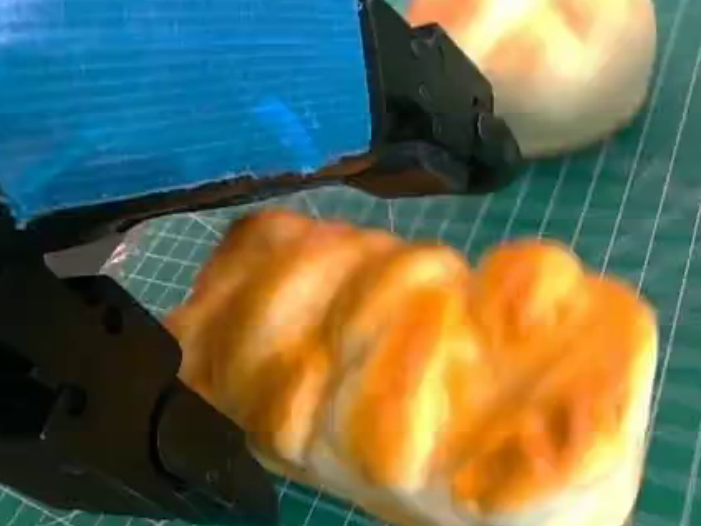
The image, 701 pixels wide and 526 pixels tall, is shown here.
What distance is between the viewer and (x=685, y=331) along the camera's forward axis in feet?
0.46

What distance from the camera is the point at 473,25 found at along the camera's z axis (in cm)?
17.8

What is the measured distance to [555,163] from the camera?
0.18 metres

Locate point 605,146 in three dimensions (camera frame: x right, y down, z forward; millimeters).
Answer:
(72, -33, 182)

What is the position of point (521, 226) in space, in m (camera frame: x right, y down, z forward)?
(0.046, -0.010, 0.175)

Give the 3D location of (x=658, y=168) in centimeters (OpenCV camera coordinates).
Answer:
(8.2, -2.5, 17.0)

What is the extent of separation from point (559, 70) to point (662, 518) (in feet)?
0.36

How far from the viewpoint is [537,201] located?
17.9cm

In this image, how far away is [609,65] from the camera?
17.0 cm

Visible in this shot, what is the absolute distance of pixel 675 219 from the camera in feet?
0.52

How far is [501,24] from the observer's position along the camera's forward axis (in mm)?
175

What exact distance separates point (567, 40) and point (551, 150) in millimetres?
31

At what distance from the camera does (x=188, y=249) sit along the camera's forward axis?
0.22 m

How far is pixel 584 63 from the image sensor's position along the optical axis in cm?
16.8
